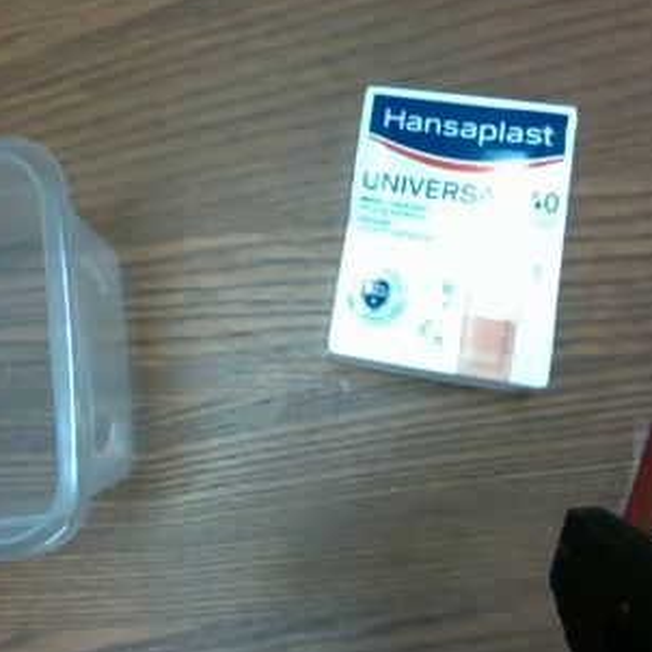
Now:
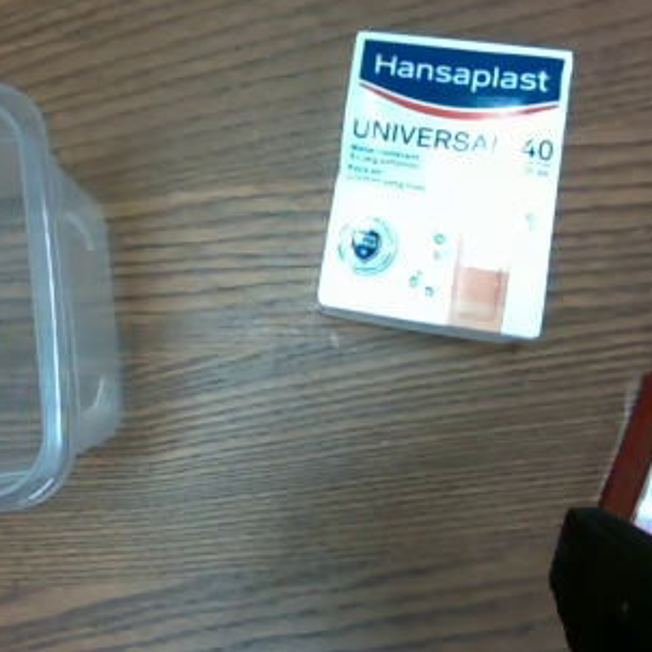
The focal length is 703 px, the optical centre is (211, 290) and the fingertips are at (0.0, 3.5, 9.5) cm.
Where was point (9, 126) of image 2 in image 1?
[29, 177]
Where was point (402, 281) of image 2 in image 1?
[411, 330]
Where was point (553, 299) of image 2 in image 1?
[561, 347]
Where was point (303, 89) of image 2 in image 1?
[313, 139]
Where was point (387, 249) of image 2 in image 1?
[396, 298]
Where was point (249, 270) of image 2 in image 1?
[261, 316]
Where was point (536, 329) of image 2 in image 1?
[544, 377]
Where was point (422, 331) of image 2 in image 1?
[431, 378]
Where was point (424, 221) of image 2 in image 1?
[433, 271]
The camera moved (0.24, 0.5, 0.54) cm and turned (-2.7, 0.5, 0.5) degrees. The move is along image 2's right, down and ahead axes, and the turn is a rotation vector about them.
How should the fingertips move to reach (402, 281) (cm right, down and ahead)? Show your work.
Same point in image 1: (411, 330)
Lens distortion: small
Without the rotation = (411, 330) rotated by (2.7, -0.5, -0.5) degrees = (404, 295)
Parallax in y = 295 - 281 = 14 px
Pixels from centre = 295 - 290 = 5 px
Depth = (focal length * move down - pixels from centre * move ahead) / parallax = (703 * 0.5 - 5 * 0.54) / 14 = (351.5 - 2.7) / 14 = 348.8 / 14 = 24.9 cm
Right of the camera = (x - centre x) * depth / focal length = (402 - 211) * 24.9 / 703 = 6.8 cm
Down from the camera = (y - centre y) * depth / focal length = (281 - 290) * 24.9 / 703 = -0.3 cm
From the fingertips = (right, down, depth) - fingertips = (6.8, -0.3, 24.9) - (0.0, 3.5, 9.5) = (6.8, -3.8, 15.4) cm
Between the fingers? no
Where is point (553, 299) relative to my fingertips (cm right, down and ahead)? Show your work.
Same point in image 1: (561, 347)
Lens distortion: small
Without the rotation = (561, 347) rotated by (2.7, -0.5, -0.5) degrees = (553, 311)
Parallax in y = 311 - 299 = 12 px
Pixels from centre = 311 - 290 = 21 px
Depth = (focal length * move down - pixels from centre * move ahead) / parallax = (703 * 0.5 - 21 * 0.54) / 12 = (351.5 - 11.34) / 12 = 340.16 / 12 = 28.3 cm
Right of the camera = (x - centre x) * depth / focal length = (553 - 211) * 28.3 / 703 = 13.8 cm
Down from the camera = (y - centre y) * depth / focal length = (299 - 290) * 28.3 / 703 = 0.4 cm
From the fingertips = (right, down, depth) - fingertips = (13.8, 0.4, 28.3) - (0.0, 3.5, 9.5) = (13.8, -3.1, 18.8) cm
Between the fingers? no
